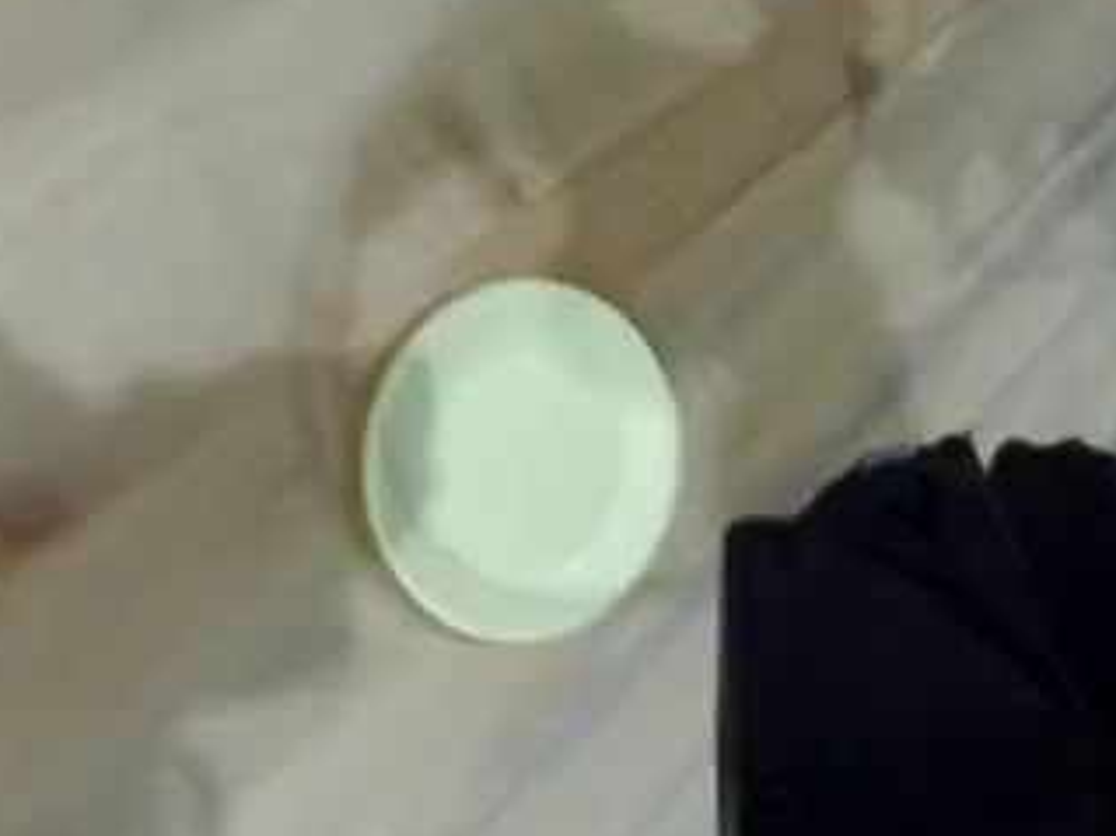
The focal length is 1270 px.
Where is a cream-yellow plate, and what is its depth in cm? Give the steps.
Pixel: (519, 452)
Opposite edges: (521, 281), (521, 641)
Apparent size = 641 - 281 = 360 px
Real size: about 11.5 cm
Distance from the camera = focal length * real size / apparent size = 1270 * 11.5 / 360 = 40.6 cm
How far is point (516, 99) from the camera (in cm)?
41.2
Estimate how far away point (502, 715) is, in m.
0.406
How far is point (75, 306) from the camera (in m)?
0.327
